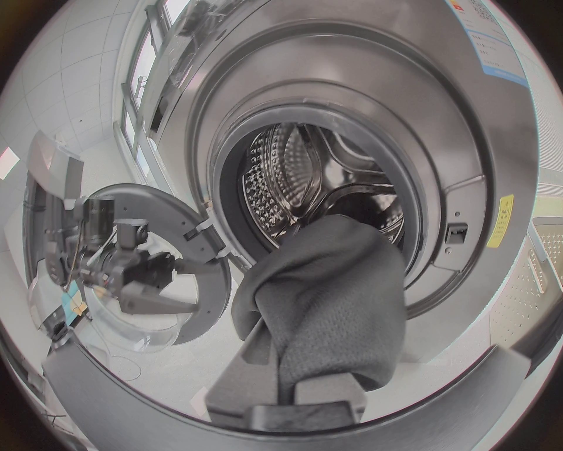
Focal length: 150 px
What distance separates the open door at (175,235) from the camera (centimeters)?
27.0 cm

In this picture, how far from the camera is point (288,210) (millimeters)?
557 mm

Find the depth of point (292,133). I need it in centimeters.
41.6 cm

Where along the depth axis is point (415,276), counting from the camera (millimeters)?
146 mm

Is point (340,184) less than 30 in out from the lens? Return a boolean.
true

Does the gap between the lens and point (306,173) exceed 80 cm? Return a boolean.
false

